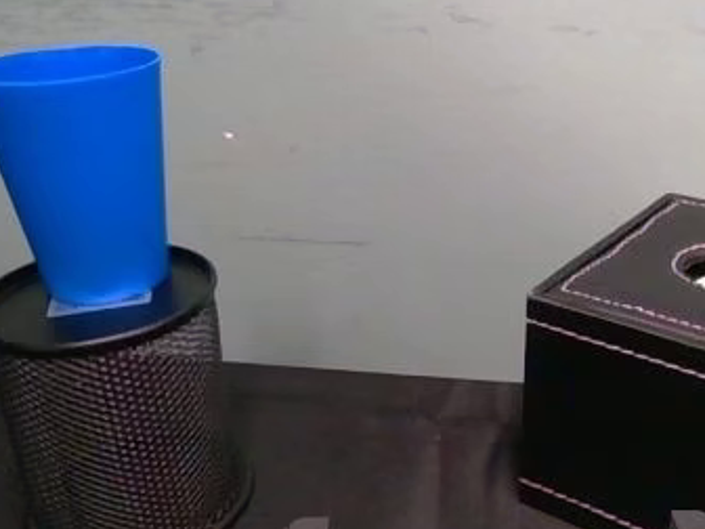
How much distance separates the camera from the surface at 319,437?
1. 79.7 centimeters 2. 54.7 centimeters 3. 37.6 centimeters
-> 3.
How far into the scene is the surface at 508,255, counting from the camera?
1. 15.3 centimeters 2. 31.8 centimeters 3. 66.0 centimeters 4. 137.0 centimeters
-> 3.
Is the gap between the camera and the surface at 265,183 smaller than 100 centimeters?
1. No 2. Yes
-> 2.
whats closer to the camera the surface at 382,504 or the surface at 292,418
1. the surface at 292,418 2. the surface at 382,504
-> 2.
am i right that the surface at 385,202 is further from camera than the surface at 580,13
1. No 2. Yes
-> 2.
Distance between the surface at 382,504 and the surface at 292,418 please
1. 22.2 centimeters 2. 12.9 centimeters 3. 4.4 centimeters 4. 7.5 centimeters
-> 4.
